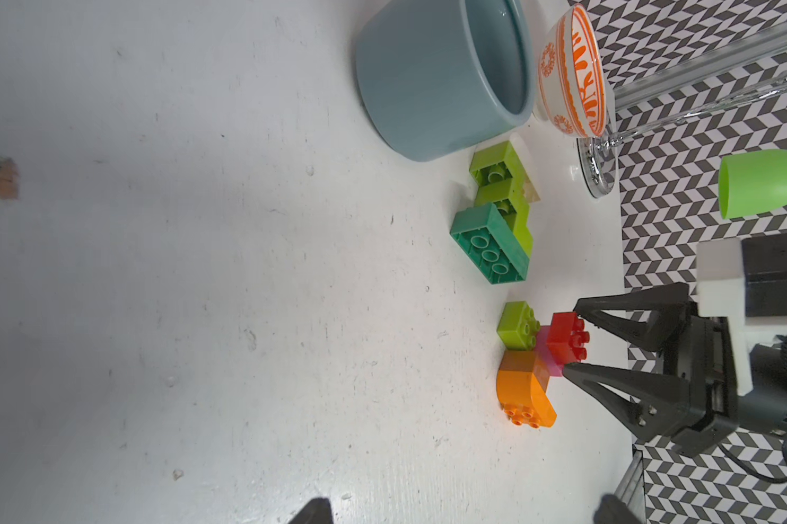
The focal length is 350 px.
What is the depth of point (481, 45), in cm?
20.5
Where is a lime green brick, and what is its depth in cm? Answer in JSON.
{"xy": [519, 326], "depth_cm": 29.8}
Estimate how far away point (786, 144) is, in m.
0.621
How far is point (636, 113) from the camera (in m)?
0.761
